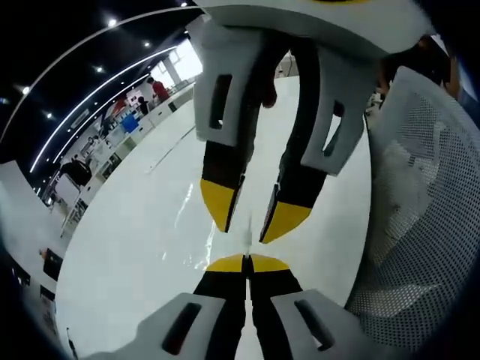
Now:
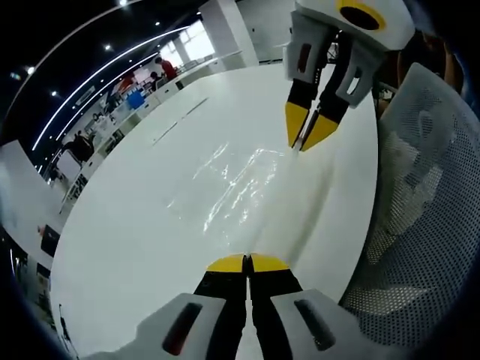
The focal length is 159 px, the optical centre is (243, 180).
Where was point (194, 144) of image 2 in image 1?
[192, 167]
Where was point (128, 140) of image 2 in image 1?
[126, 164]
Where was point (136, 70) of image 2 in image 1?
[129, 92]
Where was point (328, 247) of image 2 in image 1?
[329, 256]
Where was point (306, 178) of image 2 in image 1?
hidden
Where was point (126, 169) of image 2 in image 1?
[126, 194]
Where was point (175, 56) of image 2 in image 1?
[166, 77]
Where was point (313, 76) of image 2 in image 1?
moved
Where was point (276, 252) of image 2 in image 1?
hidden
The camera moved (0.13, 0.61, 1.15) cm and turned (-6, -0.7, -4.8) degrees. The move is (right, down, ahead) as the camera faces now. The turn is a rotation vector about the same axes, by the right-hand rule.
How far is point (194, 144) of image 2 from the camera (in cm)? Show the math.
In image 1: (192, 167)
Lens distortion: small
With the camera's turn undone = (192, 167) rotated by (6, 0.7, 4.8) degrees = (195, 146)
Parallax in y = 146 - 144 = 2 px, too small to triangulate
Depth ≈ 35.4 cm
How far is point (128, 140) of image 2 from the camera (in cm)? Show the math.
In image 1: (126, 164)
Lens distortion: too large to triangulate
Depth ≈ 66.5 cm
